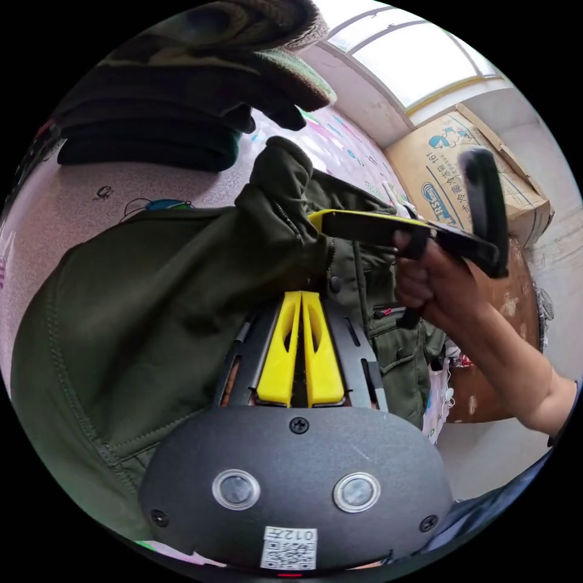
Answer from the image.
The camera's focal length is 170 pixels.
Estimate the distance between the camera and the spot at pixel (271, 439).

4.3 cm.

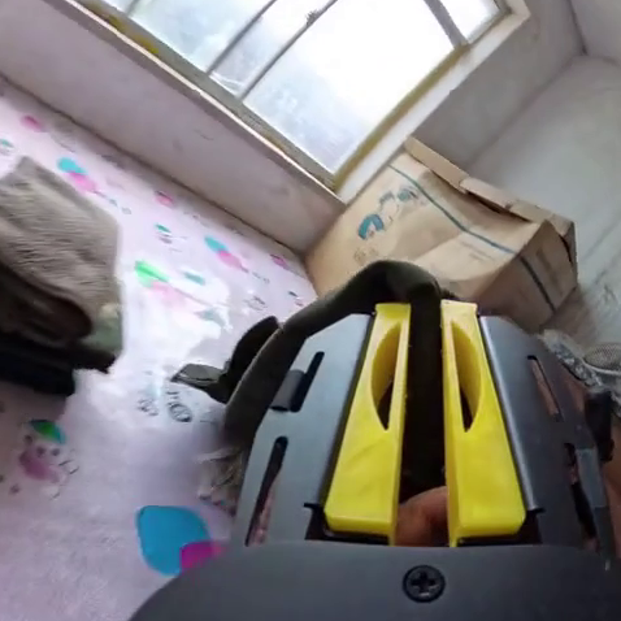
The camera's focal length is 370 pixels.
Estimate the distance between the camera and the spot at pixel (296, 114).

219.8 cm.

